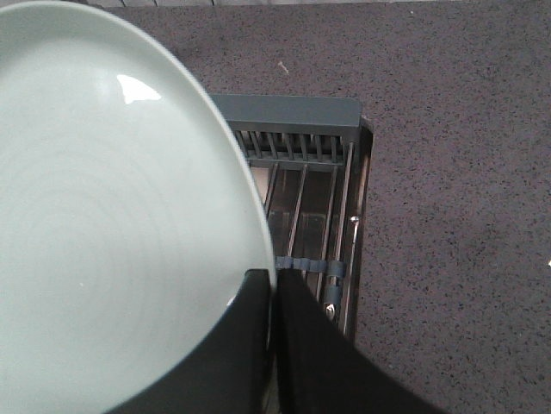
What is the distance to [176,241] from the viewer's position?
14.2 centimetres

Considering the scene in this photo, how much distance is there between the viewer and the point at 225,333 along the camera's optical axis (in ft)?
0.271

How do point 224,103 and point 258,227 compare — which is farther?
point 224,103

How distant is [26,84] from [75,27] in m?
0.032

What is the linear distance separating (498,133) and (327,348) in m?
0.373

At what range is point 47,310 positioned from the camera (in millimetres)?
158

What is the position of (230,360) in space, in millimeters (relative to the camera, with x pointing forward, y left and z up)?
(73, 8, -28)

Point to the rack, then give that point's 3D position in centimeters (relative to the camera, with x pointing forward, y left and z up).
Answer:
(309, 155), at (48.8, -3.9, 4.3)

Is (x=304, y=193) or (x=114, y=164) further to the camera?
(x=304, y=193)

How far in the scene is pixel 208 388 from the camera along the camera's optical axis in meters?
0.064

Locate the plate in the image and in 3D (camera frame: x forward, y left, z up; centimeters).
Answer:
(113, 216), at (14.7, 5.6, -0.8)

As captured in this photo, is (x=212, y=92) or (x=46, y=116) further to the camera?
(x=212, y=92)

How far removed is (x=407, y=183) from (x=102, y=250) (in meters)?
0.288

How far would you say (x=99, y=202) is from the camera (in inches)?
5.86

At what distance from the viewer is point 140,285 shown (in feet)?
0.479

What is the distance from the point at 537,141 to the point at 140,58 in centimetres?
36.0

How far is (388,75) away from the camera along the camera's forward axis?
0.447m

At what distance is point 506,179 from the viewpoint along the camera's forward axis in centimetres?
36.1

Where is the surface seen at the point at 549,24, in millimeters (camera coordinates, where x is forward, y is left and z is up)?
(445, -285, 175)
